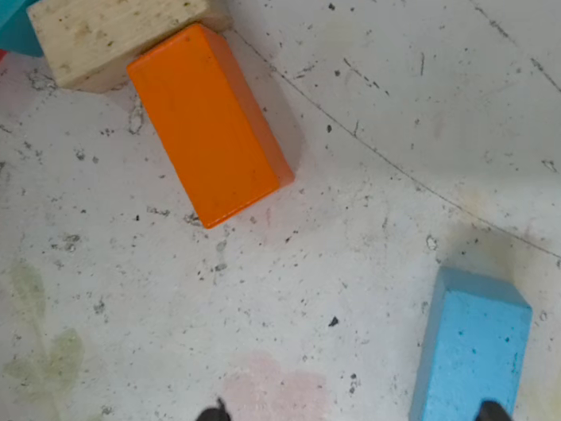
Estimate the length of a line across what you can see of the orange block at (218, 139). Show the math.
Physical size: about 5.9 cm
Edge pixels: (168, 39), (251, 205)
Apparent size = sqrt((251 - 168)^2 + (205 - 39)^2) = 186 px
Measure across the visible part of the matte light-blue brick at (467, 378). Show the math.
Physical size: about 3.2 cm
Edge pixels: (419, 369), (518, 389)
Apparent size = sqrt((518 - 419)^2 + (389 - 369)^2) = 101 px
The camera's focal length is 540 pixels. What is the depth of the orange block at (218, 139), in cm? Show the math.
Distance from the camera = focal length * physical size / apparent size = 540 * 5.9 / 186 = 17.1 cm
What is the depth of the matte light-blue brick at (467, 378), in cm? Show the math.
Distance from the camera = focal length * physical size / apparent size = 540 * 3.2 / 101 = 17.1 cm
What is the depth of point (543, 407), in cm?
19.9
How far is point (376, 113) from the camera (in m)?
0.205
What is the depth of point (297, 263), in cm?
20.7
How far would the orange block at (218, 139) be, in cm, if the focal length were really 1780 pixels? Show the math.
Distance from the camera = focal length * physical size / apparent size = 1780 * 5.9 / 186 = 56.5 cm
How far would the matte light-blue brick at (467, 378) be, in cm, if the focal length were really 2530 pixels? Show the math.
Distance from the camera = focal length * physical size / apparent size = 2530 * 3.2 / 101 = 80.2 cm
